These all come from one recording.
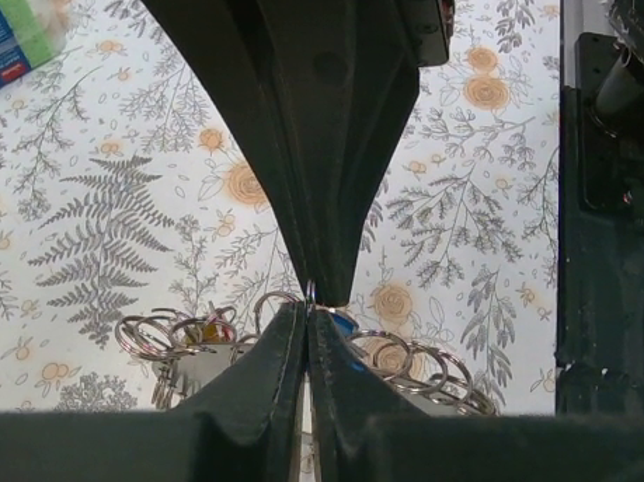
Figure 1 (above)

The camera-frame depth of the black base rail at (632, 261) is 41.0 centimetres.
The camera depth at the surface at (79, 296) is 37.7 centimetres.
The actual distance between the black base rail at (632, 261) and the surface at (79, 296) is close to 40.1 centimetres.
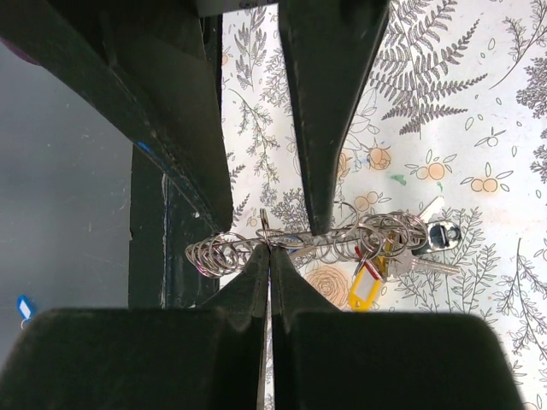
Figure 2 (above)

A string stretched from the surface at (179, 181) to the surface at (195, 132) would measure 1.6 centimetres.
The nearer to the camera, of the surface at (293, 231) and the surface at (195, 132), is the surface at (195, 132).
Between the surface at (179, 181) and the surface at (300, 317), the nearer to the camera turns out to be the surface at (300, 317).
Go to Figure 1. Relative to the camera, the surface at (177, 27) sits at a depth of 12.3 centimetres.
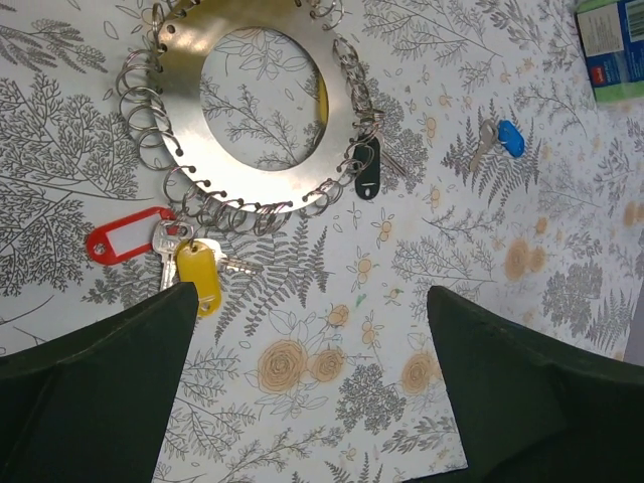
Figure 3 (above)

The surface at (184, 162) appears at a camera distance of 22.6 centimetres.
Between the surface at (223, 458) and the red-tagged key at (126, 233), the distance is 16.8 centimetres.
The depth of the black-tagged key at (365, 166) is 29.4 centimetres.
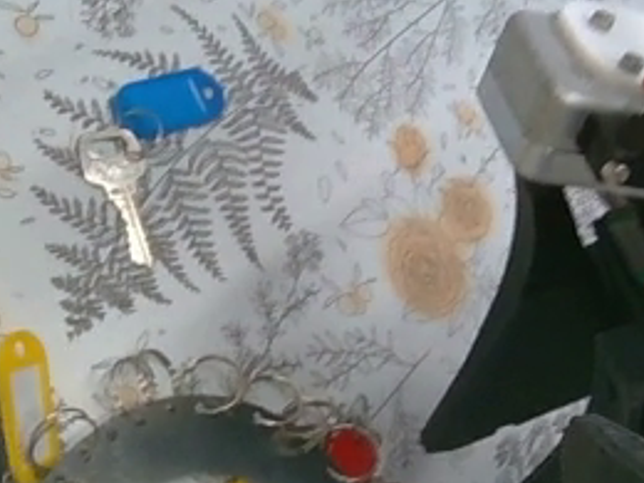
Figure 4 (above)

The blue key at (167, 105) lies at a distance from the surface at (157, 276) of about 6.8 centimetres.
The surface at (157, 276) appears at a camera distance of 34.7 centimetres.
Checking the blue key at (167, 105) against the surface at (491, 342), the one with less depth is the surface at (491, 342).
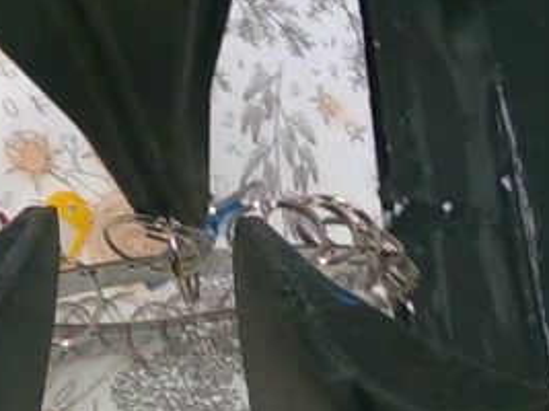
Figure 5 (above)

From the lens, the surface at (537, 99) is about 41.3 centimetres away.
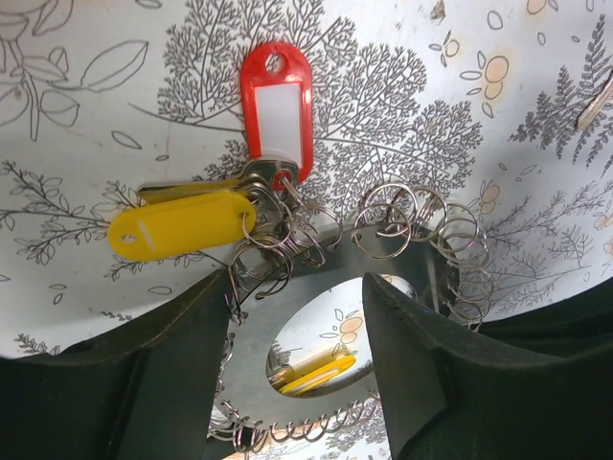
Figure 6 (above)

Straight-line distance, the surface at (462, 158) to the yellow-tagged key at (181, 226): 11.8 centimetres.
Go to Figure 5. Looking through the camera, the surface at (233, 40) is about 36.4 centimetres away.
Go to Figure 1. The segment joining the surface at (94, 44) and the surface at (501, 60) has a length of 37.0 centimetres.
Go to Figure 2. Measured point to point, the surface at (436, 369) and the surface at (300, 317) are 1.3 centimetres apart.
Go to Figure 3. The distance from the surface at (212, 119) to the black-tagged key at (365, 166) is 11.7 centimetres.
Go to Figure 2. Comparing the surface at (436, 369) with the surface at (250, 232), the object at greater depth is the surface at (250, 232).
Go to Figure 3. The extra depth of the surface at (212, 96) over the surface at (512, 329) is 13.4 centimetres.
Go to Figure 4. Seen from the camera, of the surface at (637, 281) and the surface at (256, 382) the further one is the surface at (256, 382).
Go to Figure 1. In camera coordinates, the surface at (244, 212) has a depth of 41.5 centimetres.
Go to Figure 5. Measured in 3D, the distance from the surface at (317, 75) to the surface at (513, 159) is 10.0 centimetres.
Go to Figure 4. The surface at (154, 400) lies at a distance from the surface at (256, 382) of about 4.2 centimetres.
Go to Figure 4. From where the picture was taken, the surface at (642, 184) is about 22.6 centimetres away.
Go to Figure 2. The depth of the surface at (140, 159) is 39.1 centimetres.
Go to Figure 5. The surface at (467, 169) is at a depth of 38.7 centimetres.
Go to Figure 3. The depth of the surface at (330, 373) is 30.9 centimetres.
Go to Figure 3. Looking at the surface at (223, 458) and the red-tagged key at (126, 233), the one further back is the surface at (223, 458).
